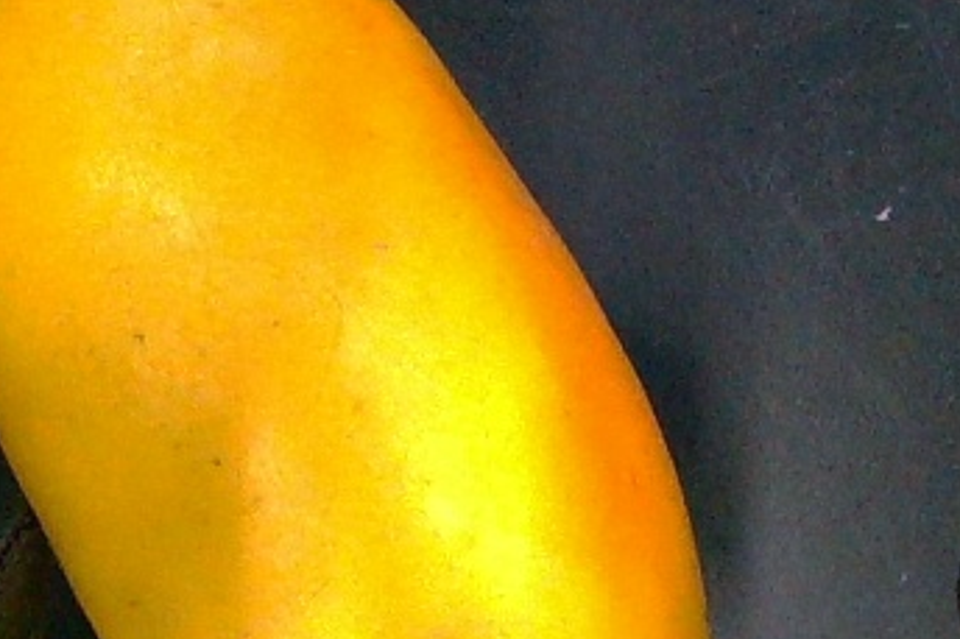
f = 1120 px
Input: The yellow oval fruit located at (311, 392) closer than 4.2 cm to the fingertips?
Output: yes
